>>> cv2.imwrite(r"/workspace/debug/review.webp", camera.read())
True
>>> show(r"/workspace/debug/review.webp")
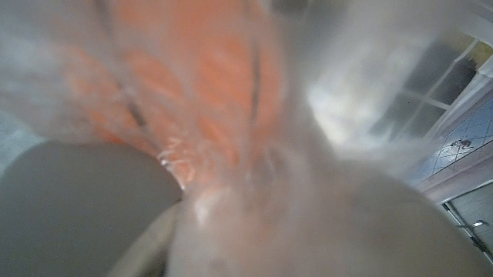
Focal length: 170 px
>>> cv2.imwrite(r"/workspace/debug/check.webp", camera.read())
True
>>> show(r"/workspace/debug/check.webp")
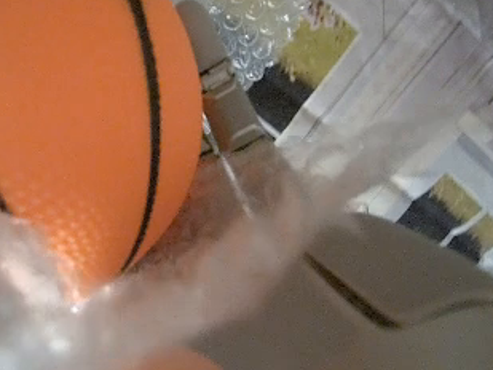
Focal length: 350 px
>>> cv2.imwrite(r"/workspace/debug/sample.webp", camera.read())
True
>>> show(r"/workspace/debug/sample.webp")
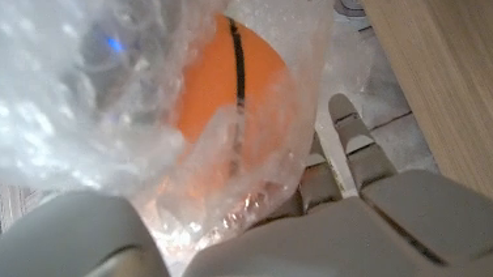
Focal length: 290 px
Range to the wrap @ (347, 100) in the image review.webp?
around 41.8 cm
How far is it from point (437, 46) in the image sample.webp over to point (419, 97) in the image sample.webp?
around 10.4 cm
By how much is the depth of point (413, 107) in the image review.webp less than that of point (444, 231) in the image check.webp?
12.9 cm
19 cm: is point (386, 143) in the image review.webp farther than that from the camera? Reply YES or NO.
YES
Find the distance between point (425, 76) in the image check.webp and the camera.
around 46.0 cm
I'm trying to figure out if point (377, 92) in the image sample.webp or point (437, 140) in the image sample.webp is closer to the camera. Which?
point (437, 140) in the image sample.webp
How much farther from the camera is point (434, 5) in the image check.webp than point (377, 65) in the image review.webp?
6.9 cm
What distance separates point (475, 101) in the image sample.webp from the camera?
around 33.0 cm
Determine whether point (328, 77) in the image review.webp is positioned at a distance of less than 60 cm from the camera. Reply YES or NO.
YES
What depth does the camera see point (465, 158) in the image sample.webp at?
around 39.2 cm
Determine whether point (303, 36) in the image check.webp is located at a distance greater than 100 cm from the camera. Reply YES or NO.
NO
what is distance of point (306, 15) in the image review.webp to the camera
around 34.5 cm
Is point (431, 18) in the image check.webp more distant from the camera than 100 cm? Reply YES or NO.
NO
